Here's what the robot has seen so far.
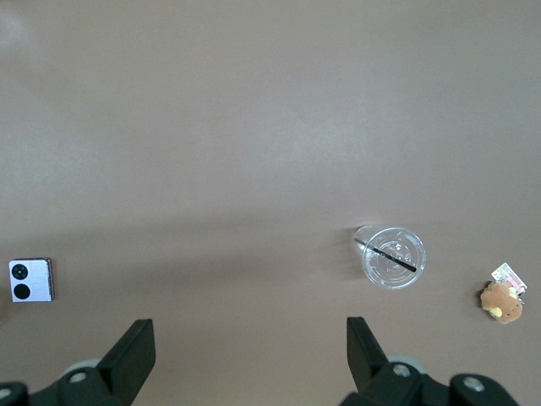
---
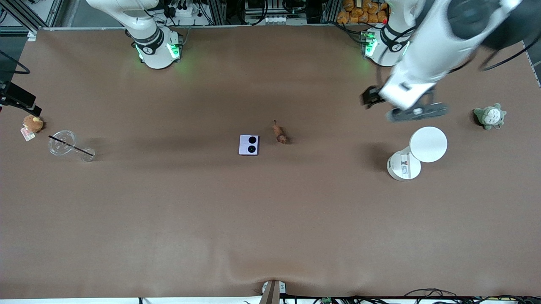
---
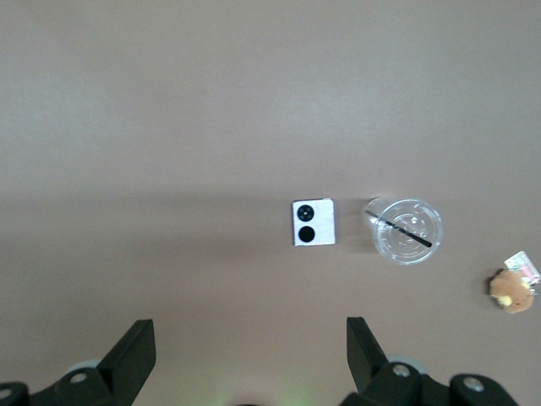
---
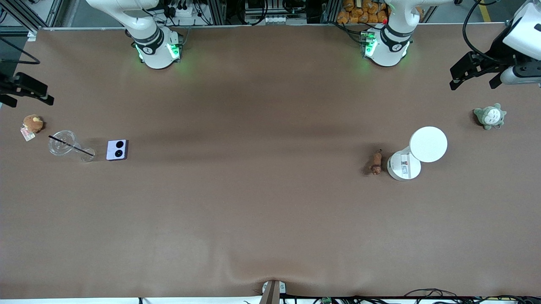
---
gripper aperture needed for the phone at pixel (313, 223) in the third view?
about 74 millimetres
